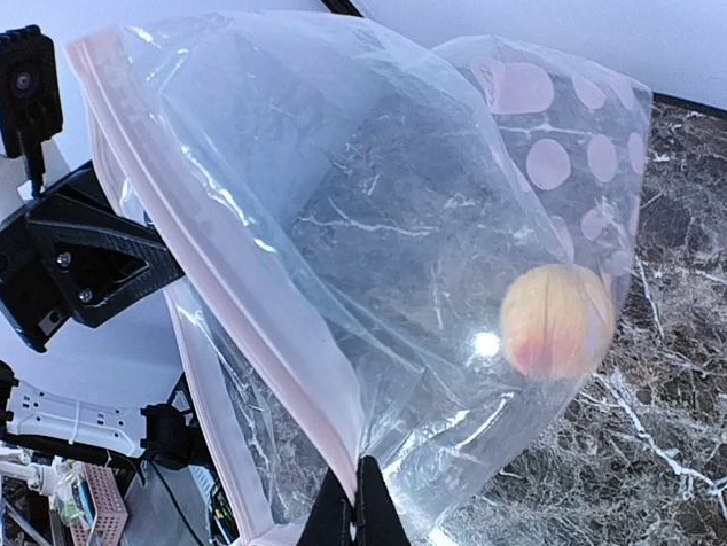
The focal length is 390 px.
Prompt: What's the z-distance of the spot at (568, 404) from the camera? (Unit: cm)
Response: Close to 31.9 cm.

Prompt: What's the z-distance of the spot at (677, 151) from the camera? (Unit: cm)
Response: Close to 33.0 cm.

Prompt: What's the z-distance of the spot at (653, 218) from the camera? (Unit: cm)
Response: Close to 32.9 cm.

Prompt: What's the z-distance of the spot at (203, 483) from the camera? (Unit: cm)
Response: Close to 55.5 cm.

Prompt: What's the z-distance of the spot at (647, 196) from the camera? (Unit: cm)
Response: Close to 34.0 cm.

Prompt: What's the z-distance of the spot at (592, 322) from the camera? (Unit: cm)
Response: Close to 32.6 cm.

